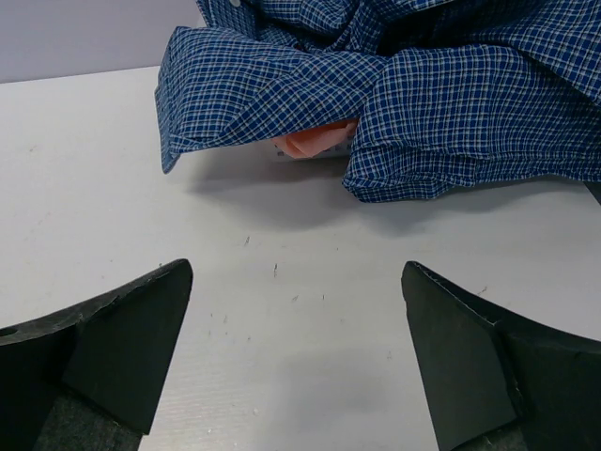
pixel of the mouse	no mouse visible
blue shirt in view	yes
